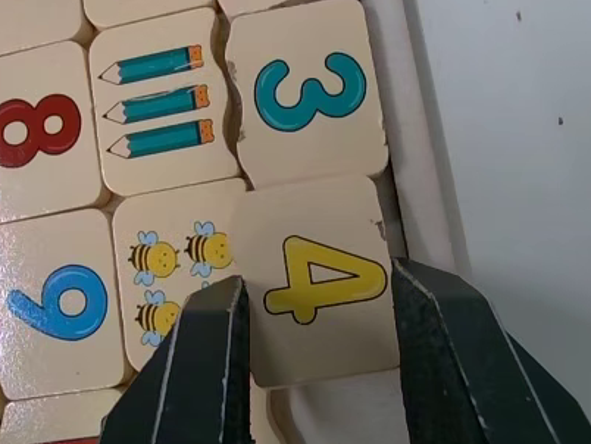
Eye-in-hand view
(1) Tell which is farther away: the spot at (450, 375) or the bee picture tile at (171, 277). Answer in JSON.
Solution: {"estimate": "bee picture tile at (171, 277)"}
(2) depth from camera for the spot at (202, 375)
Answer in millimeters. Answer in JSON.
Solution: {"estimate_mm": 69}
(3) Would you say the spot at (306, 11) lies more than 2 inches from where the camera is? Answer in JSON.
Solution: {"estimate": true}
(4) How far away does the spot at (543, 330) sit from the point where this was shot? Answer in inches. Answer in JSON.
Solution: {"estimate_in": 4.2}
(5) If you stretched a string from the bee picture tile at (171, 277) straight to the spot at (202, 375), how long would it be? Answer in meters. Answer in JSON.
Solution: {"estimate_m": 0.043}
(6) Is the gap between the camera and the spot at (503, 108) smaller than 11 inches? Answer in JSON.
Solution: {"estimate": true}
